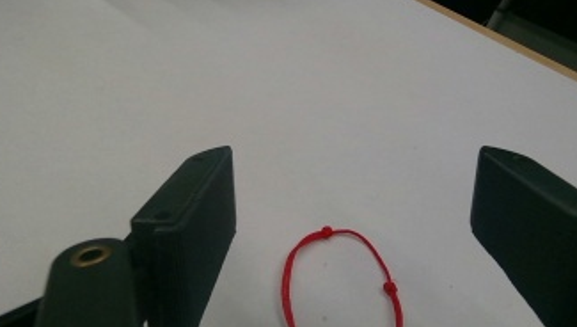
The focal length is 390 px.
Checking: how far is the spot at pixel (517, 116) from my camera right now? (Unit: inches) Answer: Around 11.1 inches
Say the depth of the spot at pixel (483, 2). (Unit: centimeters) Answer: Around 156.0 centimeters
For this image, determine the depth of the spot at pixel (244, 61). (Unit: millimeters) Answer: Around 257 millimeters
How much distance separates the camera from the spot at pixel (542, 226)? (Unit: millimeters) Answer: Around 74 millimeters
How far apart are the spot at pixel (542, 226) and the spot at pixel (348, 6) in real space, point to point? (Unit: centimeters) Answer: Around 34.4 centimeters
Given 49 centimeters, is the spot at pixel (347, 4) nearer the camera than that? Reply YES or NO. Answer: YES
